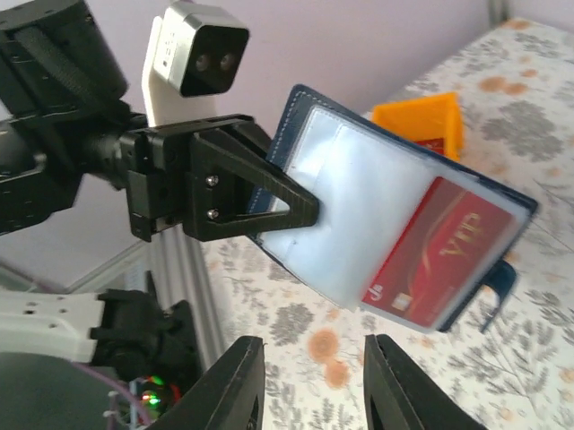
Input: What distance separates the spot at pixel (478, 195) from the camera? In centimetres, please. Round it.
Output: Somewhere near 19 centimetres.
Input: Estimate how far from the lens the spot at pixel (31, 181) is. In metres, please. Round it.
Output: It's 0.26 metres away.
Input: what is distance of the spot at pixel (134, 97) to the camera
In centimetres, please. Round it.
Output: Its depth is about 61 centimetres.
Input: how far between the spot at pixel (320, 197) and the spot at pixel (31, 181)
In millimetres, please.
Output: Straight line: 195 millimetres.
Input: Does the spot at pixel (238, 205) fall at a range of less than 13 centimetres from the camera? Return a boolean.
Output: false
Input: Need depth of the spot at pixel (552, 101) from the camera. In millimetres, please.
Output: Approximately 521 millimetres.
